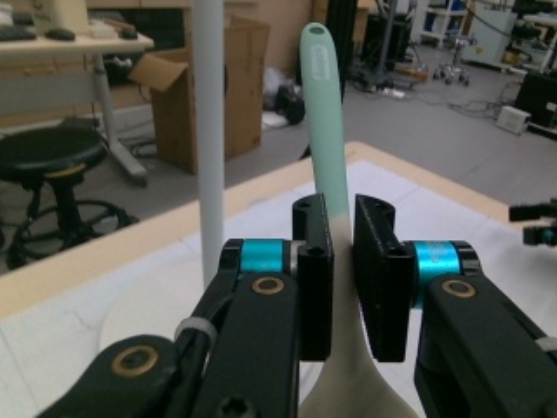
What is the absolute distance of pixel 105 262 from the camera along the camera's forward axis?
460 mm

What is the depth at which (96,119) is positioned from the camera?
2364mm

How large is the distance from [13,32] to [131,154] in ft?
2.255

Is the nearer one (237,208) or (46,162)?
(237,208)

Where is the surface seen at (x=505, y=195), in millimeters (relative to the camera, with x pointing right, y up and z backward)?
(1280, 73, -2039)

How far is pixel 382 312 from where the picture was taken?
3.18 inches

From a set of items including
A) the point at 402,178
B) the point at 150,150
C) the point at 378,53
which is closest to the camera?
the point at 402,178

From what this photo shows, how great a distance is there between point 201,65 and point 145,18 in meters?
2.644

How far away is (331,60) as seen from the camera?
0.150 metres

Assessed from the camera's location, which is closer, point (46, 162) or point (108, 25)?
point (46, 162)

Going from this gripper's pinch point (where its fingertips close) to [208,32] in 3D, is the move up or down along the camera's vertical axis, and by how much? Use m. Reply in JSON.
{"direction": "up", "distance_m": 0.112}

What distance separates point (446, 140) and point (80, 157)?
94.75 inches

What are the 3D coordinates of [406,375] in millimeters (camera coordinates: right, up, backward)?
(121, -157, -347)

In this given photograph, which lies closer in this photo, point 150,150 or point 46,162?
point 46,162

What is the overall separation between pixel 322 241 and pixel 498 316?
0.038m

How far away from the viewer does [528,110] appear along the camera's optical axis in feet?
9.562

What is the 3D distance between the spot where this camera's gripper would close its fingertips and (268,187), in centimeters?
53.2

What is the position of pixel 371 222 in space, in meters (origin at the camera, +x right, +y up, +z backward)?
(0.023, -0.003, -0.092)

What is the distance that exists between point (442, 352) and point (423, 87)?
13.900 ft

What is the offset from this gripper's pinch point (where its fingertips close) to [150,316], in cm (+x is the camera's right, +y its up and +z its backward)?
(-14.2, -9.8, -26.6)

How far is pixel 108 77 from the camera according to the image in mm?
2492

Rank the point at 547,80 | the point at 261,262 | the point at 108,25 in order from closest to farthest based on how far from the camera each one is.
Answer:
the point at 261,262 → the point at 108,25 → the point at 547,80

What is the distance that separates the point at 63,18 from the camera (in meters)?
1.430

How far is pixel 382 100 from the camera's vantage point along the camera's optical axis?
3361 mm

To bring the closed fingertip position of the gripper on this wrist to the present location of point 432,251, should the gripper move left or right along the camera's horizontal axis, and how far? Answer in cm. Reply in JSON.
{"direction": "right", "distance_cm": 1.7}

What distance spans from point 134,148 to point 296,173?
1.678 metres

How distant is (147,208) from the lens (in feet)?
5.448
